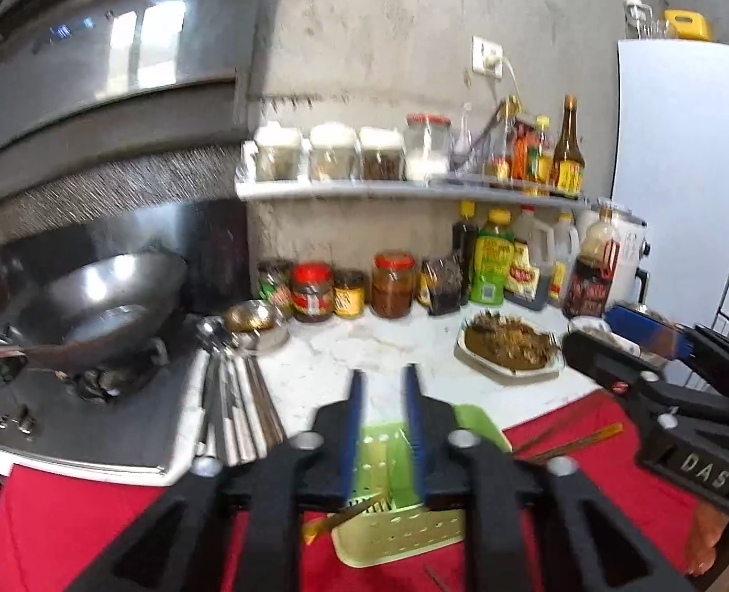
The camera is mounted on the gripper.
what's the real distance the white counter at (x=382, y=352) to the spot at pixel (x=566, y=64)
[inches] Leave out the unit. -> 36.8
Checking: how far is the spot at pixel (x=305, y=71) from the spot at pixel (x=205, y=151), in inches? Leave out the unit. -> 9.7
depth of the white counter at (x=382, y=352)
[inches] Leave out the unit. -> 23.0
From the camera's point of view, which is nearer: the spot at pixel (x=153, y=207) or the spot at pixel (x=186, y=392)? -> spot at pixel (x=186, y=392)
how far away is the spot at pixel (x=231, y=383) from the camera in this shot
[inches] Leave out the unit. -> 18.6
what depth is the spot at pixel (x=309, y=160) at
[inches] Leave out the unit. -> 20.6
